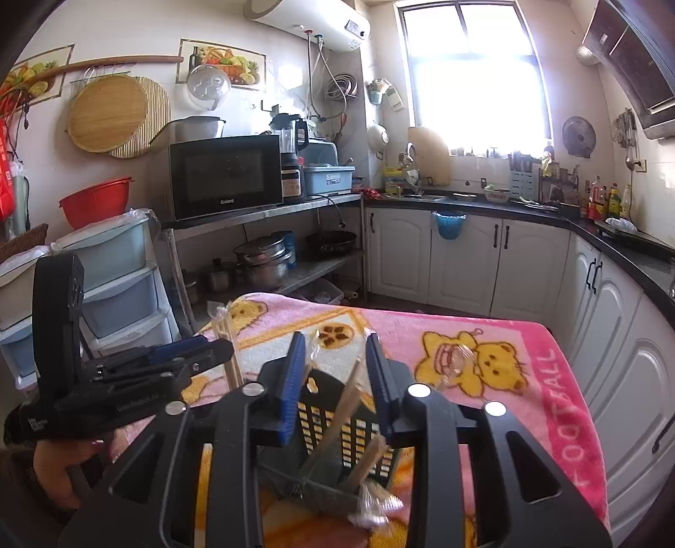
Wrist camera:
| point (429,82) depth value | 1562 mm |
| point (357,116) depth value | 1615 mm |
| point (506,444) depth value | 47 mm |
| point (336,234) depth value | 1655 mm |
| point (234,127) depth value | 1125 mm |
